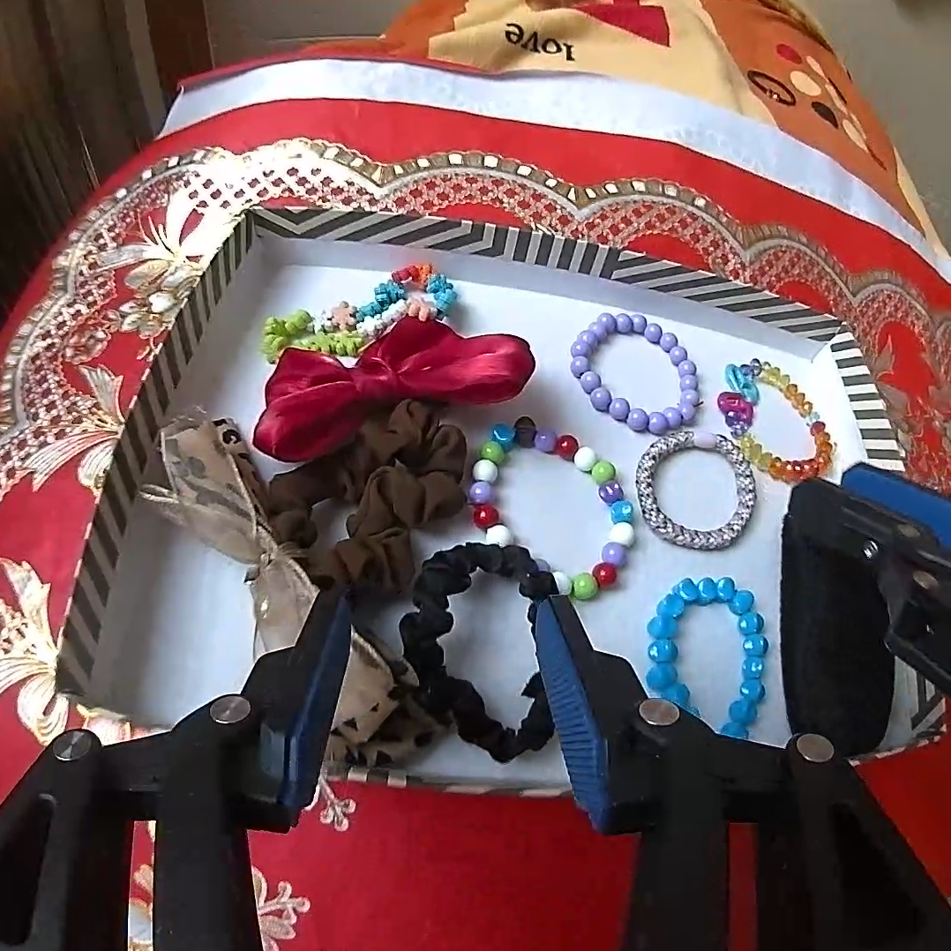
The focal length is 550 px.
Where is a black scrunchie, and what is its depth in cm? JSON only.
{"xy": [445, 698], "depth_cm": 15.5}
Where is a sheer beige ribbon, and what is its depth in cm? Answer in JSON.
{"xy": [209, 487], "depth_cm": 16.5}
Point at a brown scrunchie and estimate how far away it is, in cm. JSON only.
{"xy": [405, 463], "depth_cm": 19.0}
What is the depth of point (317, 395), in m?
0.191
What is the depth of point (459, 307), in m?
0.252
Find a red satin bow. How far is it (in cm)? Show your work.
Location: (317, 399)
Opposite edges: (262, 415), (519, 337)
Span in pixels = √((519 - 262)² + (415 - 337)²) = 269 px
Real span ≈ 10.0 cm
Depth = focal length × real span / span in pixels = 550 × 10.0 / 269 = 20.4 cm
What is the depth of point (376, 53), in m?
0.278
